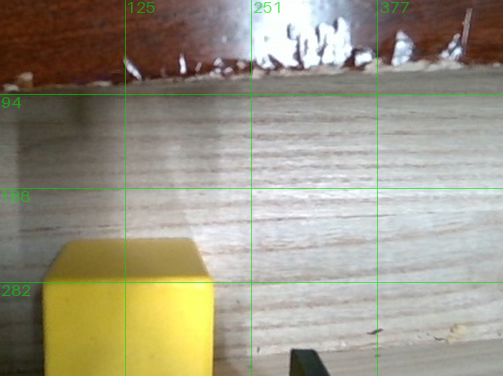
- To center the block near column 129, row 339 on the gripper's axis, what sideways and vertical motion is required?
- 0.1 in left and 0.5 in up
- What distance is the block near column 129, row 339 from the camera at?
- 6.0 in
